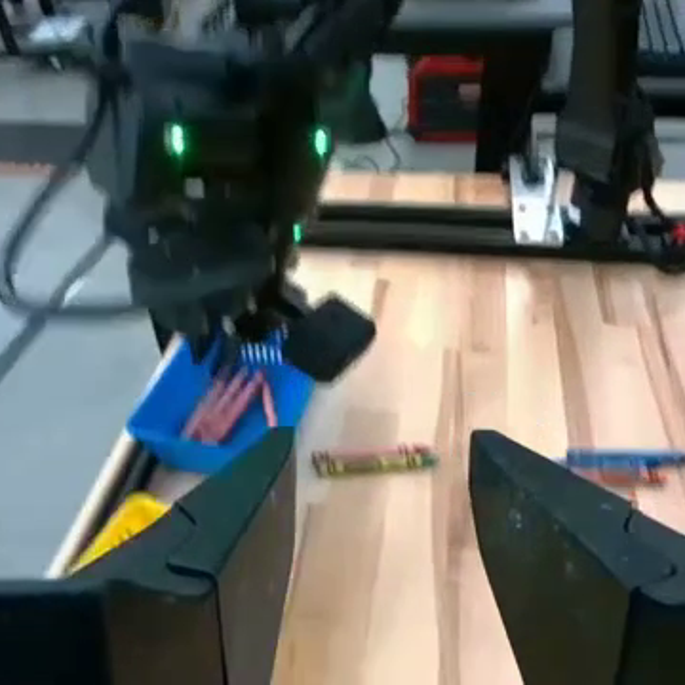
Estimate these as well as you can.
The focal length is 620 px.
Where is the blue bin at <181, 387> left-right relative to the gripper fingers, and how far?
left: 131 millimeters
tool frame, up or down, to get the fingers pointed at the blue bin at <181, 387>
down
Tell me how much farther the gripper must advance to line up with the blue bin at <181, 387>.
363 millimeters
